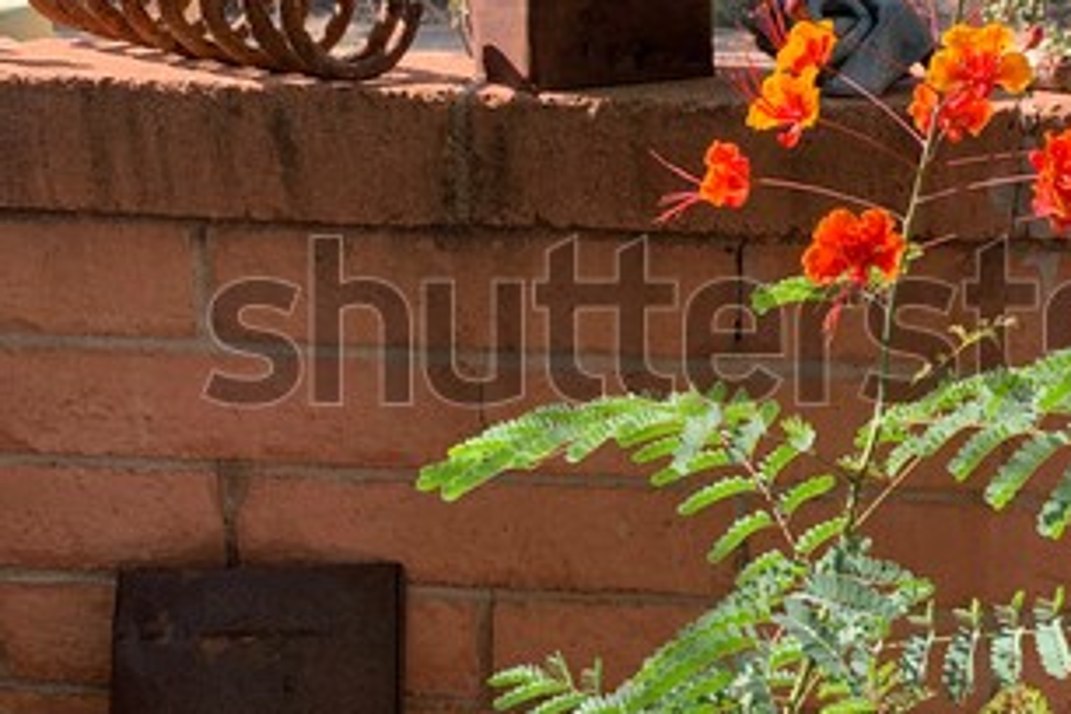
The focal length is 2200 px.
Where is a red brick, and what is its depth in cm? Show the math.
Location: (495, 299)
Endpoints: (215, 285), (733, 313)
Size in pixels = √((733 − 215)² + (313 − 285)²) = 519 px
Real size ≈ 37.6 cm
Depth = focal length × real size ÷ size in pixels = 2200 × 37.6 ÷ 519 = 159.4 cm
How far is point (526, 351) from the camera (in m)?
1.60
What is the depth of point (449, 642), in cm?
167.6
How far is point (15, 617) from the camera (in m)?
1.68
